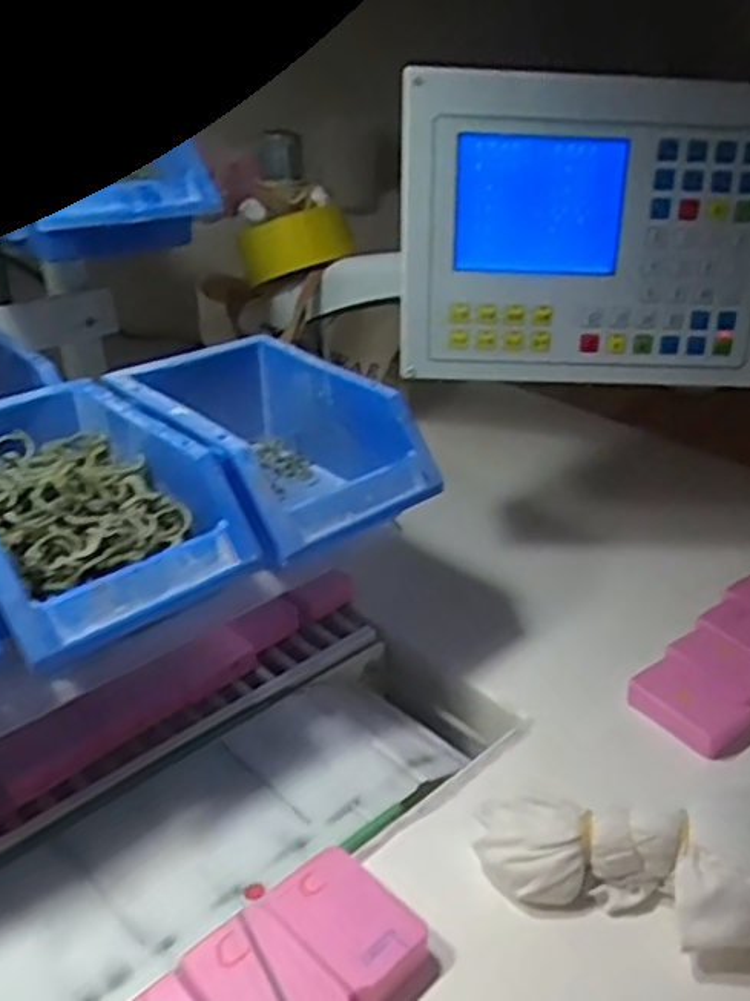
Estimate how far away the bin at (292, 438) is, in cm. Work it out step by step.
Endpoints: (102, 378), (442, 489)
Real span ≈ 22.3 cm
Span in the image = √((442 − 102)² + (489 − 378)²) = 358 px
Focal length ≈ 870 px
Depth = focal length × real span / span in the image = 870 × 22.3 / 358 = 54.2 cm
